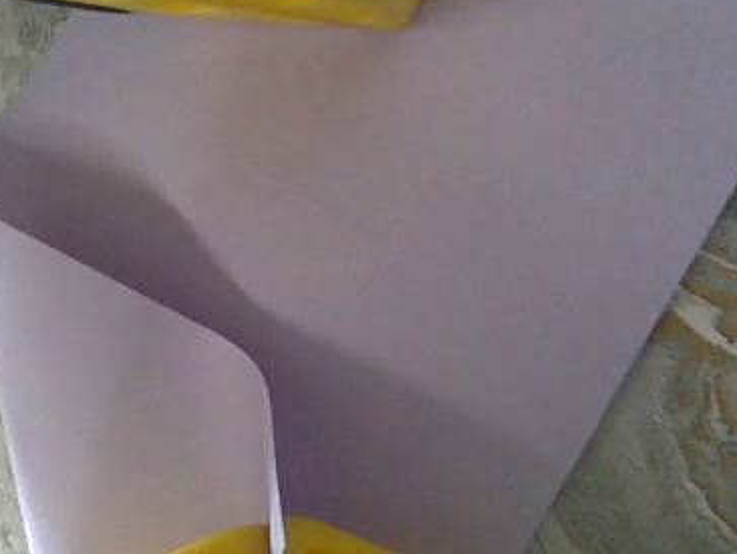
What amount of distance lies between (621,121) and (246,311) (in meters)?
0.054

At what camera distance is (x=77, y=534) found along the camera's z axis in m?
0.112

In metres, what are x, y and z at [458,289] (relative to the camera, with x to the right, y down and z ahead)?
(0.011, 0.002, 0.102)

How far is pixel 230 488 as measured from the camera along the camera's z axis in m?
0.106

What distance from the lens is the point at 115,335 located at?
11.4cm

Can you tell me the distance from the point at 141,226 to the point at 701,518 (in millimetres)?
82

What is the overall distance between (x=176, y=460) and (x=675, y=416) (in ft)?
0.210

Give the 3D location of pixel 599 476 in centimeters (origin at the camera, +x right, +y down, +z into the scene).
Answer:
(2.7, 2.3, 9.6)

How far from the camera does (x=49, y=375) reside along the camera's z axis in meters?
0.116

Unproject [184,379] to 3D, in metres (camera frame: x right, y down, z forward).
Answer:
(-0.026, 0.015, 0.110)

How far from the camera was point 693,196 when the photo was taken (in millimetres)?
96

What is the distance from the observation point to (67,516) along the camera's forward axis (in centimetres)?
11.3

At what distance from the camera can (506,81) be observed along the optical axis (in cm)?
10.2

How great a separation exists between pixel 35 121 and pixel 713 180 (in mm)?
98

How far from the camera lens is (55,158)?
0.120 meters

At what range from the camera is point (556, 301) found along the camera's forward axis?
0.324 feet

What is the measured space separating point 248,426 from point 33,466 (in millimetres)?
37

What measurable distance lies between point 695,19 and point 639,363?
0.041 meters
